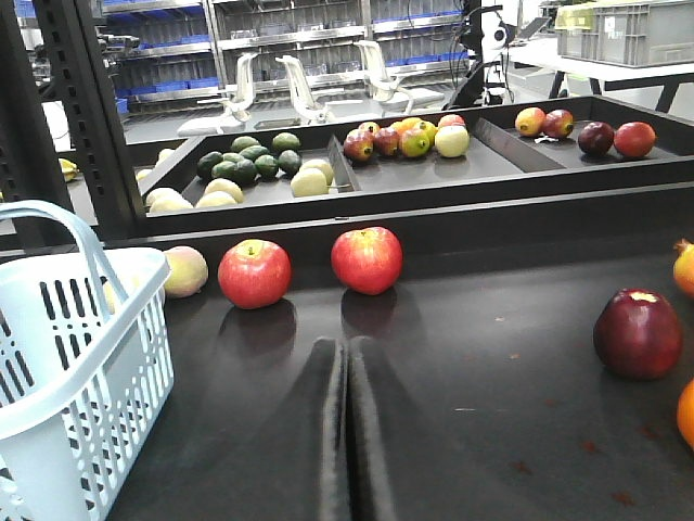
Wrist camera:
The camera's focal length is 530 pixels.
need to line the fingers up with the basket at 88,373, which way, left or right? left
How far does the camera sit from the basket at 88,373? 37.8 cm from the camera.
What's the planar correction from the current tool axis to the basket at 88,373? It's 17.6 cm left and 14.8 cm down.
